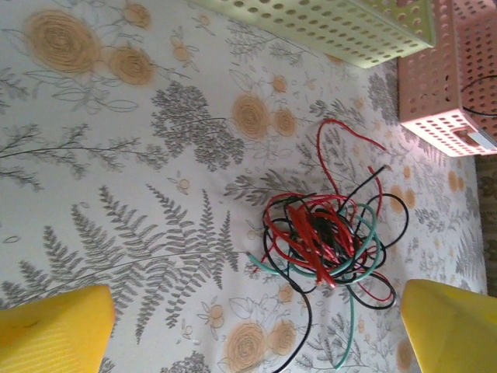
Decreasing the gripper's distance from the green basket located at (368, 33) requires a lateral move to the right.
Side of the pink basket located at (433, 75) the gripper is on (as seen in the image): left
